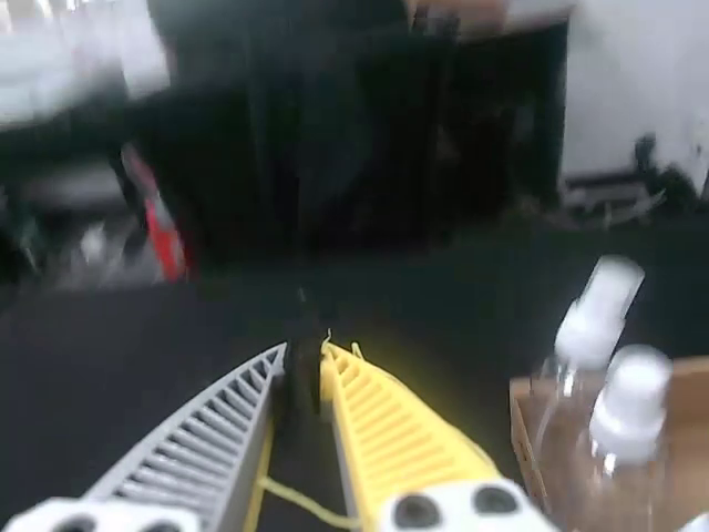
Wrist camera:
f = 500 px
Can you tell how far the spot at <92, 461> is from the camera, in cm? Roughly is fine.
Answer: 37 centimetres
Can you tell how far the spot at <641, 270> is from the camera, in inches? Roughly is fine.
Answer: 16 inches
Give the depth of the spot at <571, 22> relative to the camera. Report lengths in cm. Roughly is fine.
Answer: 149 centimetres
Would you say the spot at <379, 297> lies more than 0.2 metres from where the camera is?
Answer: Yes
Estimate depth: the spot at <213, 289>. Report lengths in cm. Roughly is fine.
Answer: 52 centimetres
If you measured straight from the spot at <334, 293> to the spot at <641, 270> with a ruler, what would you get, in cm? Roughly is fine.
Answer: 26 centimetres
